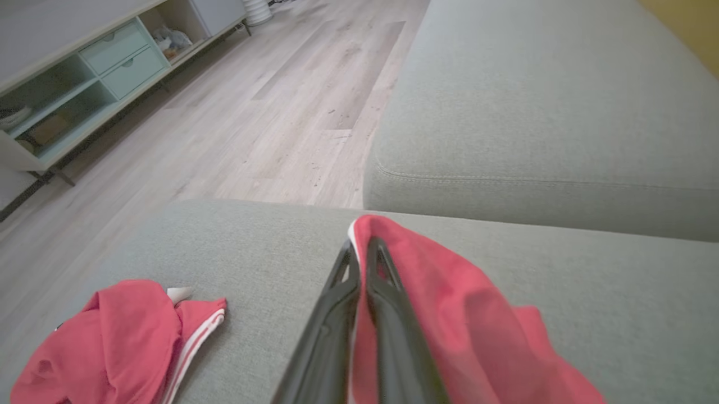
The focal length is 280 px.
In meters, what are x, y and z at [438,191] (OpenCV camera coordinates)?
(0.117, -0.049, 0.410)

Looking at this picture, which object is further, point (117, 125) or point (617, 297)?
point (117, 125)

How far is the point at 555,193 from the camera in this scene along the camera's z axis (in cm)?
35.8

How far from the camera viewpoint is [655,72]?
0.41 m

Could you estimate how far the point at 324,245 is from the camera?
32.2cm

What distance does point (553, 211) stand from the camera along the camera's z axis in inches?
14.35

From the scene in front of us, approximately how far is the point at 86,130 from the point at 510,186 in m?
2.03

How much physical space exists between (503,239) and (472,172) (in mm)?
141

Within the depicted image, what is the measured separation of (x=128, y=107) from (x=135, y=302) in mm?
2418

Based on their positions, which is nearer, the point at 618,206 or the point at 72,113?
the point at 618,206

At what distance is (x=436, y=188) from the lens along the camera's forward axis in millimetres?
411

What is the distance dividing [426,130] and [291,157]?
0.80 metres

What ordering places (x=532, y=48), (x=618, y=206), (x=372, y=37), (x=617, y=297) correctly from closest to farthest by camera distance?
(x=617, y=297), (x=618, y=206), (x=532, y=48), (x=372, y=37)

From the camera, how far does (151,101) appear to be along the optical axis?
1982 mm

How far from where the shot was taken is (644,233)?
13.24 inches

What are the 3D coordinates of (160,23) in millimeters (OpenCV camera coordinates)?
(-1510, -1530, 2012)

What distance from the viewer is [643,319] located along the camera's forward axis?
7.92 inches

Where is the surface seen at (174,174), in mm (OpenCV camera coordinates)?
(-857, -235, 1269)

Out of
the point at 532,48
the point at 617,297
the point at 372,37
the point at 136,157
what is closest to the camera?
the point at 617,297

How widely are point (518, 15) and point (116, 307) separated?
889 millimetres

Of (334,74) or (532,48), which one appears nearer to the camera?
(532,48)

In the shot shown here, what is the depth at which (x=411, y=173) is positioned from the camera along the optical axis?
423mm

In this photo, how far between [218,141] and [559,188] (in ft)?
4.72
